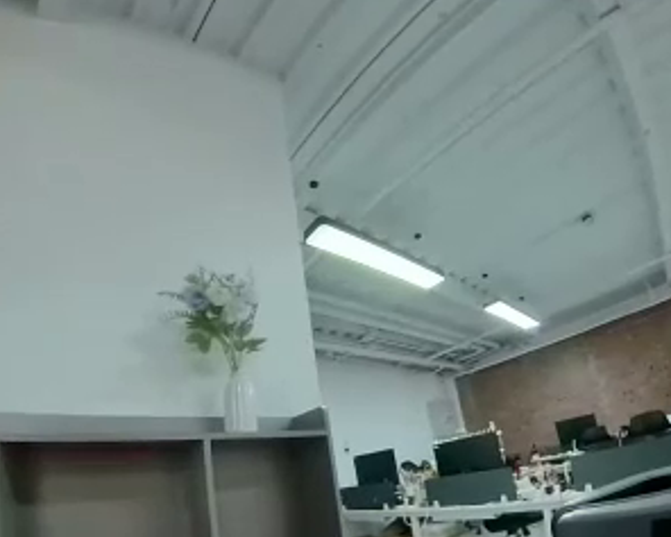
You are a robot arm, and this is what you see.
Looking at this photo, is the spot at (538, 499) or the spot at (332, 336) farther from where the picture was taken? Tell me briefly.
My answer is the spot at (332, 336).
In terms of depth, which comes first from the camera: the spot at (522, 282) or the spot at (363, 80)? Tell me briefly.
Going with the spot at (363, 80).
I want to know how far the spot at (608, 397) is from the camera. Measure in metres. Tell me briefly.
3.67 m from the camera.
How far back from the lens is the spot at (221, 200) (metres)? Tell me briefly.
It's roughly 1.03 m from the lens.
